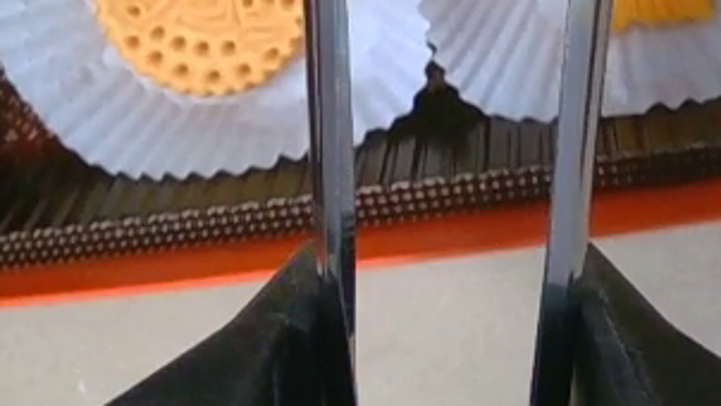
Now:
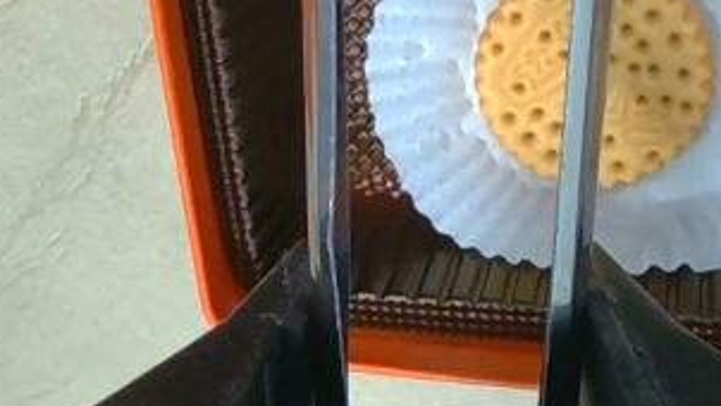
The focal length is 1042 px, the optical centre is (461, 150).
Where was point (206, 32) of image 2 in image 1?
out of view
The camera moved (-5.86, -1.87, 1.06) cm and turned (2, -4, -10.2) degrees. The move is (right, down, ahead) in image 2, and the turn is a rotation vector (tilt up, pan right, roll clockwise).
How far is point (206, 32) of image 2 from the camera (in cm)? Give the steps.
Same point in image 1: out of view, so can't triangulate
Estimated depth ≈ 17.8 cm
